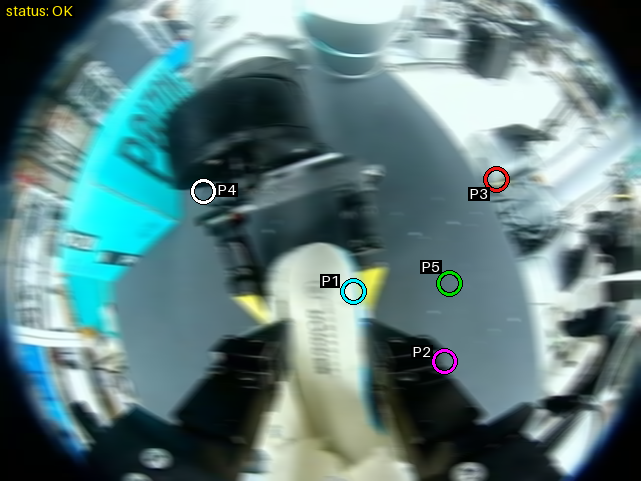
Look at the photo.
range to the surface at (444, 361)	158 mm
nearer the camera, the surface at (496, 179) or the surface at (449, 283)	the surface at (449, 283)
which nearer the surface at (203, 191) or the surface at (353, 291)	the surface at (353, 291)
